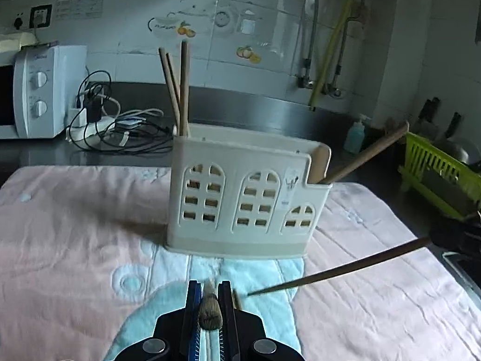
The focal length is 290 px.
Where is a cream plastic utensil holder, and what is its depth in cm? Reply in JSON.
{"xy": [241, 200], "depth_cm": 31.5}
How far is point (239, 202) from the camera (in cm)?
31.7
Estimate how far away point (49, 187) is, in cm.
43.0
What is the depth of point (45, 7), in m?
0.688
